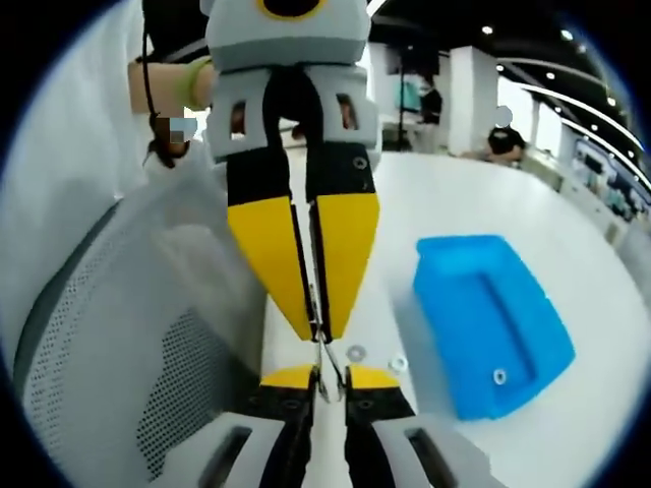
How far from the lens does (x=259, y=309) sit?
22.1 cm

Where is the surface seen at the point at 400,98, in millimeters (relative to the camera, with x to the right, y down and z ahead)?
(586, -1325, 1327)

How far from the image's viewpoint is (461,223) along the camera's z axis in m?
0.308

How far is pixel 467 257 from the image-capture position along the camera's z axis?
0.678 feet

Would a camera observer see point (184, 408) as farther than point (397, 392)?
Yes

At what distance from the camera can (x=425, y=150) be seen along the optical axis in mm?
1913

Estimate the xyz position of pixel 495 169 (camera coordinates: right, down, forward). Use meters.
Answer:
(0.652, -0.353, 0.597)

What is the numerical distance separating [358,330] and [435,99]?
8.262ft

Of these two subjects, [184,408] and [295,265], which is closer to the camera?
[295,265]

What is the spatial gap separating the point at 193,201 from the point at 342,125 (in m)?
0.183

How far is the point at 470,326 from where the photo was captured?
17.1cm

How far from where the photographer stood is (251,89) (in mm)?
68

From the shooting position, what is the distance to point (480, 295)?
196 mm

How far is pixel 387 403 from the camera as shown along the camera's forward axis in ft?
0.214

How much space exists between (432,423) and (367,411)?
0.079 ft

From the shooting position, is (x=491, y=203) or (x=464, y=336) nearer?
(x=464, y=336)

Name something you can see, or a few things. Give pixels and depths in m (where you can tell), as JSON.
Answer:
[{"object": "blue container", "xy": [458, 245], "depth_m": 0.197}, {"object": "thin metal tweezers", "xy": [323, 358]}]

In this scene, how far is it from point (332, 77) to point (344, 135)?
3.4cm
